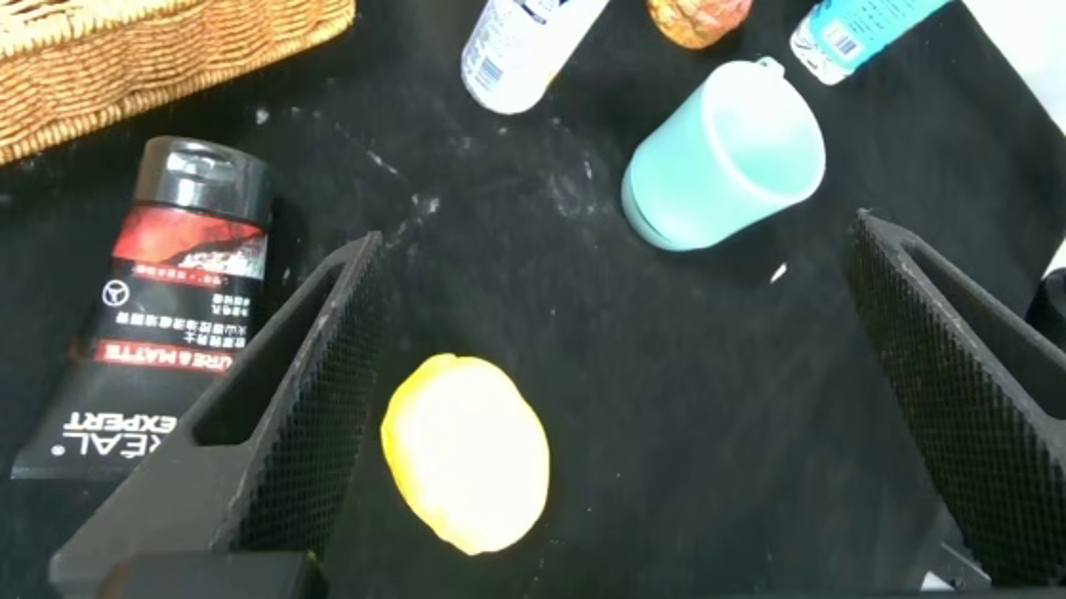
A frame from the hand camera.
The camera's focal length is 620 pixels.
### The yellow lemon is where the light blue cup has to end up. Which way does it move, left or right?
Left.

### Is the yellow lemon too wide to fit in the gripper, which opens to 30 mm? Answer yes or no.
Yes.

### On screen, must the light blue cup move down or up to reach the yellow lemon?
Down.

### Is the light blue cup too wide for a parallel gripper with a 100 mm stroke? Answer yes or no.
No.

